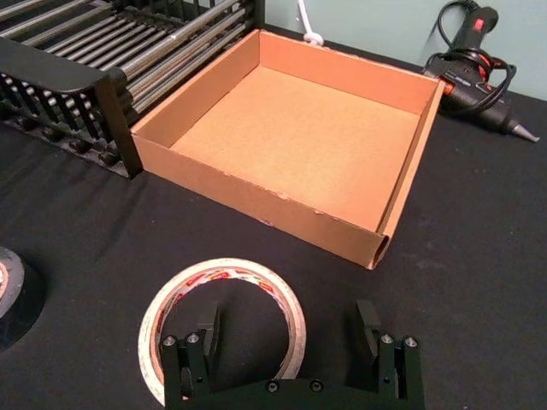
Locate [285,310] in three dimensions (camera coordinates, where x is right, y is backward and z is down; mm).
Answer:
(6, -204, 61)

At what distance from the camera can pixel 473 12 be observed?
0.336 m

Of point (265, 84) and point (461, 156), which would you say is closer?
point (461, 156)

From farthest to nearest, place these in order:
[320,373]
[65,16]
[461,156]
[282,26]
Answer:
[282,26], [65,16], [461,156], [320,373]

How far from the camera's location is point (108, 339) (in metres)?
0.193

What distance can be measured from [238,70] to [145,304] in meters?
0.254

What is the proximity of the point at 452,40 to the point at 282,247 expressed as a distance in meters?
0.322

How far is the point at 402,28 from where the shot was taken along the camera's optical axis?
39.1 centimetres

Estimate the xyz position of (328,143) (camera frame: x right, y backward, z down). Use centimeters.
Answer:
(4.8, -30.5, -6.0)

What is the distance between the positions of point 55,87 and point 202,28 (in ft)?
0.502

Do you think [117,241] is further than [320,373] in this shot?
Yes

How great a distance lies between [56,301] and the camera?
0.205 metres

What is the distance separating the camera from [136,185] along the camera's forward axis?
26.8 centimetres

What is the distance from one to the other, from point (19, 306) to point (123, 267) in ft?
0.190

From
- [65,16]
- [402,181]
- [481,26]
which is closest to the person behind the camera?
[402,181]

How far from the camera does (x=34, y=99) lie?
299 mm

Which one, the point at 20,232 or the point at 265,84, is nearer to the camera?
the point at 20,232

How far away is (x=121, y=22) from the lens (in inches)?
16.76

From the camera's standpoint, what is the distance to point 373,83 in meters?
0.339

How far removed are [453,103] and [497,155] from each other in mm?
65

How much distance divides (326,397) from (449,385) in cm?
10.5

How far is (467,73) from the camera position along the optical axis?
31.9cm

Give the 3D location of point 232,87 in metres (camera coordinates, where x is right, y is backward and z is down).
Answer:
(-0.046, -0.353, -0.129)
